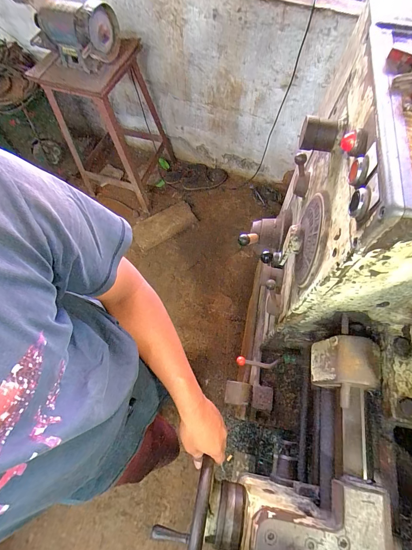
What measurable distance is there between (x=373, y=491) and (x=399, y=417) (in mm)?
125

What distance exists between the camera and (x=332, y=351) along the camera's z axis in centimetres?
51.7

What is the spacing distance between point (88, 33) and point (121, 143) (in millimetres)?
446

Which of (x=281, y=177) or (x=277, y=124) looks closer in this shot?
(x=277, y=124)

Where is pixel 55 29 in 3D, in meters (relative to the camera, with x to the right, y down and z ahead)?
(-0.631, -1.030, 1.218)

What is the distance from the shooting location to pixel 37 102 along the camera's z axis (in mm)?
1552

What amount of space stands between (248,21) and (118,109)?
1059mm

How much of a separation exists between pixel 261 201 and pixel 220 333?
0.954m

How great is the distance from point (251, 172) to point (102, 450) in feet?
5.715

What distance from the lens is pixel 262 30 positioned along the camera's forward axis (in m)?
1.200

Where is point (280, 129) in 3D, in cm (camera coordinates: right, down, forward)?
(40.1, -77.3, 150.0)

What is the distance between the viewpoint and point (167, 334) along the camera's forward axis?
0.508 m

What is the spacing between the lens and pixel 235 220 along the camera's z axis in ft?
6.035

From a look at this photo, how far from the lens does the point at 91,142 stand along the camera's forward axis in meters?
2.239

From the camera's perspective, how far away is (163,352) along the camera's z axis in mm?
496

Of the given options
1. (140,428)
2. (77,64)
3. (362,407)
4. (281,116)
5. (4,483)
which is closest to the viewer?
(4,483)

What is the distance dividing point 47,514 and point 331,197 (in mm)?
1507

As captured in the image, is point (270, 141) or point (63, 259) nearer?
point (63, 259)

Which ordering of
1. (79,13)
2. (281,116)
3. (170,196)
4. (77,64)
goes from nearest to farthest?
1. (79,13)
2. (77,64)
3. (281,116)
4. (170,196)

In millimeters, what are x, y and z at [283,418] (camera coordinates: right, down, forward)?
(238, 441, 870)

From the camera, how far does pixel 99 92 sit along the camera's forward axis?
1332 millimetres

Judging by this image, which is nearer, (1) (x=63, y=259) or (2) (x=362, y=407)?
(1) (x=63, y=259)

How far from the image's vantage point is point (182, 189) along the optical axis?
1944 millimetres
